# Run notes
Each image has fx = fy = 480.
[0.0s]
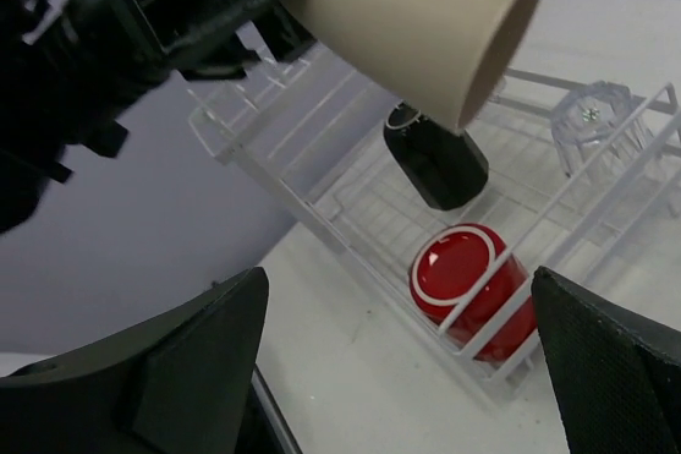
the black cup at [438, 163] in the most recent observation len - 12.3 cm
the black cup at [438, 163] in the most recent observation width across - 7.2 cm
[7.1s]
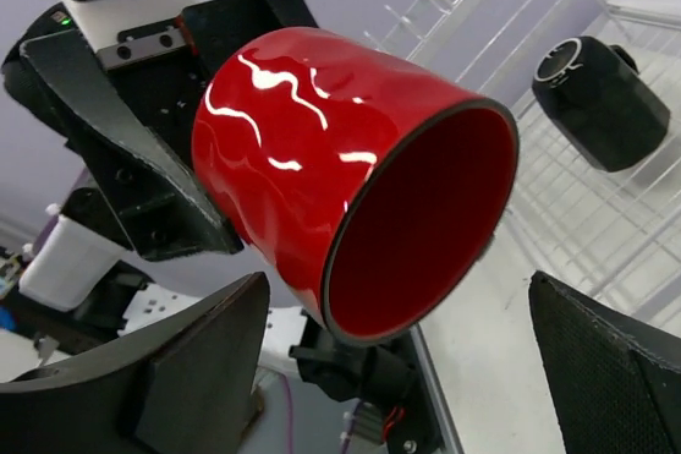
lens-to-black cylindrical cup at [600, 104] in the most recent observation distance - 39.7 cm
